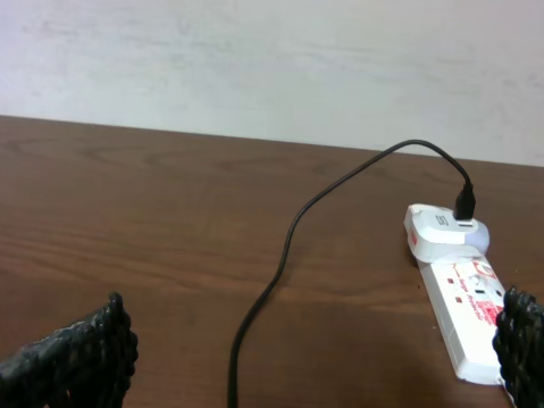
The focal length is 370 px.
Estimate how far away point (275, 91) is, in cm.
57.3
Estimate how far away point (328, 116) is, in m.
0.592
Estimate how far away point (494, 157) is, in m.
0.621
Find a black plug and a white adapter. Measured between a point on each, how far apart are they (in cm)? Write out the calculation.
Black plug: at (465, 207), depth ~ 34.3 cm
White adapter: at (446, 241), depth ~ 33.1 cm
Difference in the image plane ~ 3.7 cm
Depth difference = 34.3 - 33.1 = 1.2 cm
Total distance = sqrt(difference in the image plane**2 + depth difference**2) = sqrt(3.7**2 + 1.2**2) = 3.9 cm
